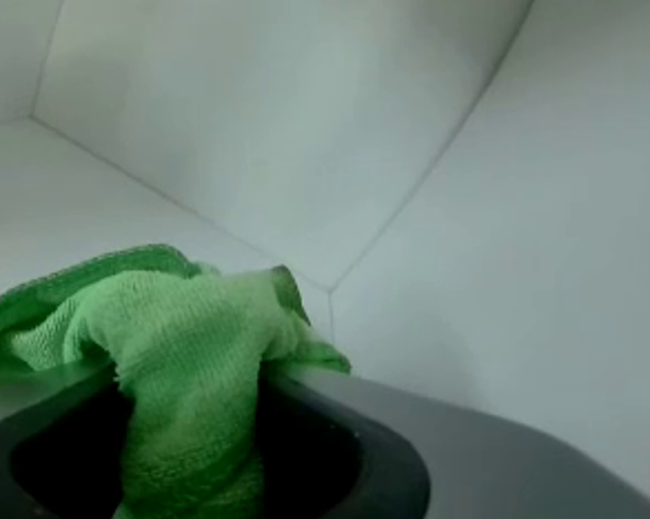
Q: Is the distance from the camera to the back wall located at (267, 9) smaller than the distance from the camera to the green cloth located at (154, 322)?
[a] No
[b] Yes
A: a
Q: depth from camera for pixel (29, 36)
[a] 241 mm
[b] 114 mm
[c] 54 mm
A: b
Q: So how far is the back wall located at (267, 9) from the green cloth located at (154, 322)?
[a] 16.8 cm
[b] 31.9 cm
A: a
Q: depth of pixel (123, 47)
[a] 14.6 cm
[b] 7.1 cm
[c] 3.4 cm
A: a
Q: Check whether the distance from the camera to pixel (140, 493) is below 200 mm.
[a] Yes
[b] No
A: a
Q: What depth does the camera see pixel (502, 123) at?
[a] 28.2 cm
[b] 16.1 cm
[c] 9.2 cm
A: b
